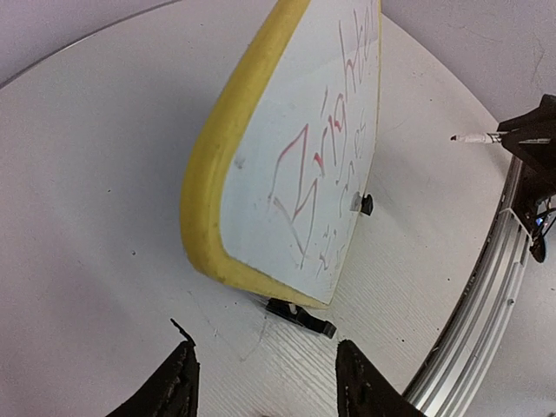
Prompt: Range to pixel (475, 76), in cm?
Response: 56.8 cm

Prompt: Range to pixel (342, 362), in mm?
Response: 89 mm

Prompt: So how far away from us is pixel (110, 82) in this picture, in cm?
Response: 35.7 cm

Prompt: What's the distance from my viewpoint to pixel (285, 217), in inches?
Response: 3.2 in

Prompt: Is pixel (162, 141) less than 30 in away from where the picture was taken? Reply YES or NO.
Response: YES

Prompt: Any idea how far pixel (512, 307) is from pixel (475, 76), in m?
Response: 0.546 m

